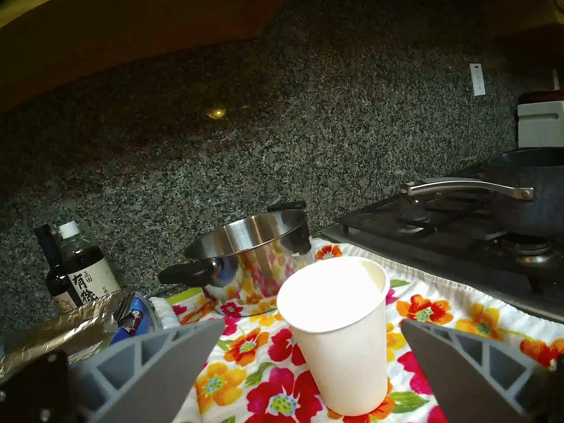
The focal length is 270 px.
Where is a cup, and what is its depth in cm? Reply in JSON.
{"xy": [330, 303], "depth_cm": 23.0}
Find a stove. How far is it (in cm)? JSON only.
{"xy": [446, 235], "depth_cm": 43.6}
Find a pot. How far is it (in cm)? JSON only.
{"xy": [242, 262], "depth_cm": 33.6}
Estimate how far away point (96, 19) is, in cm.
28.0
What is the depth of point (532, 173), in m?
0.30
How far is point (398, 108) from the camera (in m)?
0.74
